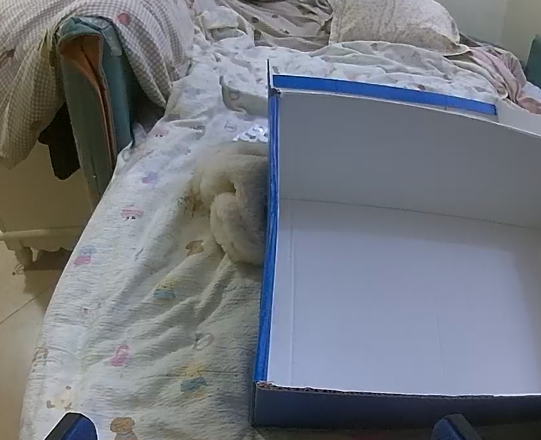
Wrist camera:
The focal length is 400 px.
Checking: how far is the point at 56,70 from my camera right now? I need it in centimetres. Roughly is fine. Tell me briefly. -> I'd estimate 51 cm.
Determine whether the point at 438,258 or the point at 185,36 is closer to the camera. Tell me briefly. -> The point at 438,258 is in front.
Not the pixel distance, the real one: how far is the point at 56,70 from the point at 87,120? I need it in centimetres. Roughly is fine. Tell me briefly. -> Roughly 10 cm in a straight line.
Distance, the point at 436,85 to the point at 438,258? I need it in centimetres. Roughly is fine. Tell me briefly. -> I get 71 cm.
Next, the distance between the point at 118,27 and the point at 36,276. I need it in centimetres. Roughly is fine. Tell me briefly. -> Around 83 cm, point to point.
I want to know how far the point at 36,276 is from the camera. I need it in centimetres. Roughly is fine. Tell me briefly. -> 102 cm from the camera.
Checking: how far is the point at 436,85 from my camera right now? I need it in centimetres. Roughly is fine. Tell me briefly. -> Approximately 91 cm.
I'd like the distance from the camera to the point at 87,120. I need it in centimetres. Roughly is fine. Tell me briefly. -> About 54 cm from the camera.
